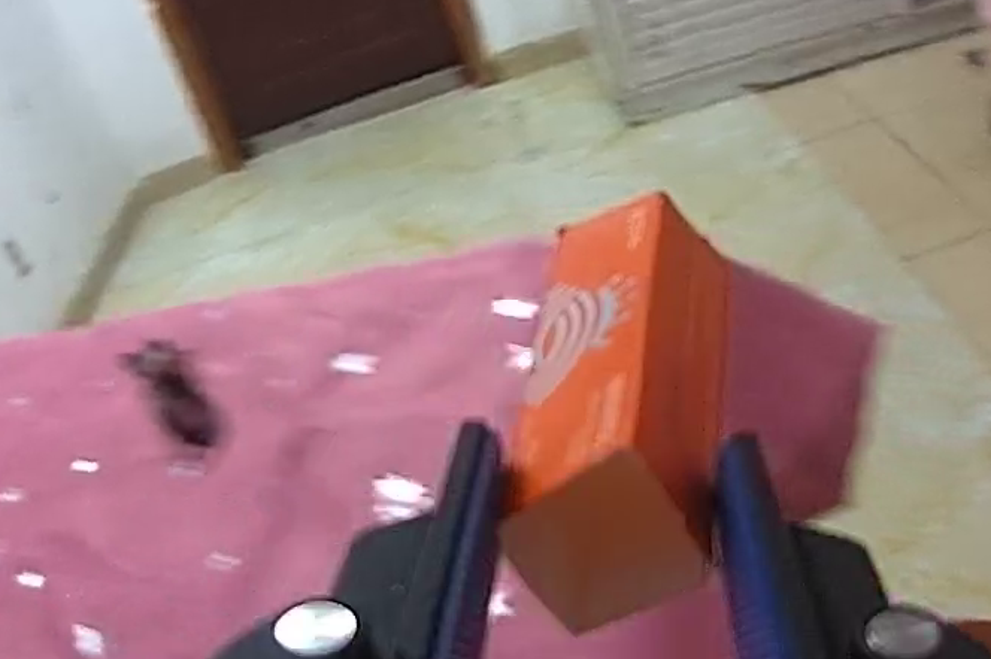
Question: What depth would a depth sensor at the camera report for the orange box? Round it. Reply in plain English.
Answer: The range from the camera to the orange box is 11 cm.

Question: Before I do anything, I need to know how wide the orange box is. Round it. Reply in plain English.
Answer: A grasp on the orange box requires a jaw opening of about 3 cm.

